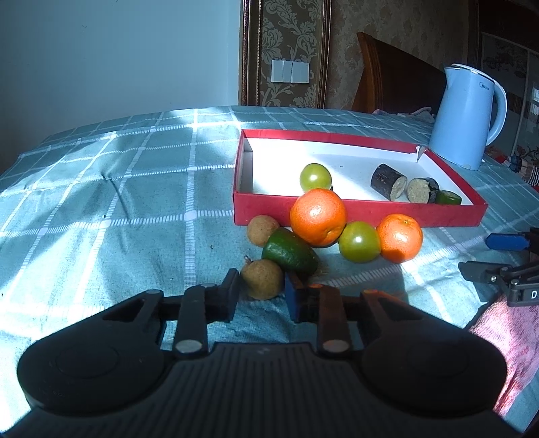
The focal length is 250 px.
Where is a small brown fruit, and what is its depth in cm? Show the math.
Position in the image: (261, 227)
Edge pixels: (250, 241), (270, 216)
Apparent size = sqrt((270 - 250)**2 + (241 - 216)**2) = 32 px
Actual size ~ 2.5 cm
Depth = focal length * actual size / apparent size = 250 * 2.5 / 32 = 19.5 cm
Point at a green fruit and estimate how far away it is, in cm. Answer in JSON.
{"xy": [358, 241], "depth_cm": 18.1}
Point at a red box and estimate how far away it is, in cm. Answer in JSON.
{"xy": [272, 158], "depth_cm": 34.8}
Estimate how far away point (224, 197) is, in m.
0.267
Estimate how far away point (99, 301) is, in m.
0.145
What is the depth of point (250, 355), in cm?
5.7
